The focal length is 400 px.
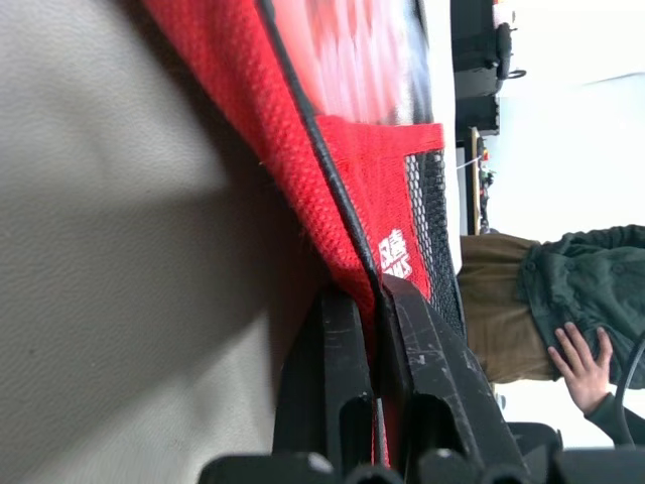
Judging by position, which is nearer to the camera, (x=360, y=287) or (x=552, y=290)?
(x=360, y=287)

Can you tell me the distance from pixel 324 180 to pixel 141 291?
43 millimetres

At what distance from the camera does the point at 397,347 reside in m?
0.07

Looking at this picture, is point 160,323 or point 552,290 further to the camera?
point 552,290

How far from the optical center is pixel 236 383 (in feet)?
0.34

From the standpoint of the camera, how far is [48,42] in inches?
2.46

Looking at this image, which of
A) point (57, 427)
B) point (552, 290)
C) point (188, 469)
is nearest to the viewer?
point (57, 427)

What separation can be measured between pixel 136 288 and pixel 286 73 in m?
0.05

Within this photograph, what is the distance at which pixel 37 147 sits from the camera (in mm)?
62

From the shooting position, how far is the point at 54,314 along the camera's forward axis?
0.07 meters

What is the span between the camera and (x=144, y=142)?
0.08 meters

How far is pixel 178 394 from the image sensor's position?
0.09 m

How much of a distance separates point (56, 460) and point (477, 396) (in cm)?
7.0

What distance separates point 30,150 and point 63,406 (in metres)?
0.04

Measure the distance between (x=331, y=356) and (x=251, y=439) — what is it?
63 mm

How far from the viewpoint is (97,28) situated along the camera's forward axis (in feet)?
0.22

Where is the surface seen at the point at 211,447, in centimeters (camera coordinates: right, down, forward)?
(-2.8, 5.1, 9.9)

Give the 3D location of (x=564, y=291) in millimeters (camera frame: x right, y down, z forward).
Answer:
(555, 111, 904)

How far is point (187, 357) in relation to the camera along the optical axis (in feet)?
0.30

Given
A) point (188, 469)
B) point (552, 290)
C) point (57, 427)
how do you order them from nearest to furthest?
1. point (57, 427)
2. point (188, 469)
3. point (552, 290)

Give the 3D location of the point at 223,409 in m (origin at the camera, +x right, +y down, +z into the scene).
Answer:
(-0.026, 0.043, 0.102)

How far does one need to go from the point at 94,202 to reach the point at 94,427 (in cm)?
4.1
